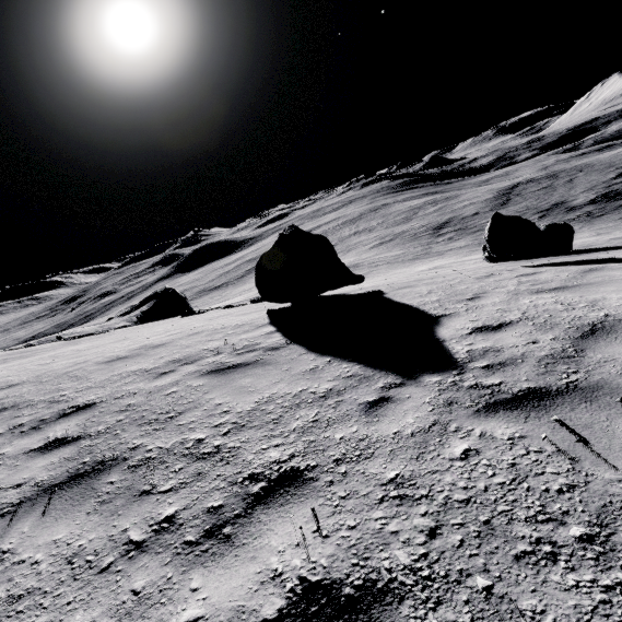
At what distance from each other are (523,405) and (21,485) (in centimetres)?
496

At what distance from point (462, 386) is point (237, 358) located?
381 centimetres

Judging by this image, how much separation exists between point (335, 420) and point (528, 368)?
206 centimetres

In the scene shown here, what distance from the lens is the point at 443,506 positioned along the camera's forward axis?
7.23ft

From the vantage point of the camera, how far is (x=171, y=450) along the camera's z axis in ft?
11.8

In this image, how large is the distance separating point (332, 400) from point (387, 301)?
4738mm

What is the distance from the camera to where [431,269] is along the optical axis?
20480 mm

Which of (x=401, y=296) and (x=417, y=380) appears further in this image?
(x=401, y=296)

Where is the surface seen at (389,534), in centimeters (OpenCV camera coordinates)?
(48, 137, 210)

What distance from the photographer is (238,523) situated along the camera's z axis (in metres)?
2.46

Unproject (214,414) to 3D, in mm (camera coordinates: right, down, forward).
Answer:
(-1160, 1260, 4178)

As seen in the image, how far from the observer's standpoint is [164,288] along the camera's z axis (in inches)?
2203

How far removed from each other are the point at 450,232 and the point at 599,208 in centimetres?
1276

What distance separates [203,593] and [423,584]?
4.11 feet

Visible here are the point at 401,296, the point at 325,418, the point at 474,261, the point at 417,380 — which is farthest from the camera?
the point at 474,261

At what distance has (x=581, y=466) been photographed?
7.47 ft

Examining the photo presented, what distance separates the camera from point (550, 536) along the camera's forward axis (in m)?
1.88

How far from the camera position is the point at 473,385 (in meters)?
3.52

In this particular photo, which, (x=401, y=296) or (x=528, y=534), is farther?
(x=401, y=296)

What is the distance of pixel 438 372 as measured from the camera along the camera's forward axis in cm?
397

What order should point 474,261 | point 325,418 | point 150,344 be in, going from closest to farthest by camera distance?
point 325,418
point 150,344
point 474,261

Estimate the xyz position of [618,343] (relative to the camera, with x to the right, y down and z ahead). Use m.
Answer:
(3.21, 0.35, 3.66)

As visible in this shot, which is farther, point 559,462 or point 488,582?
point 559,462
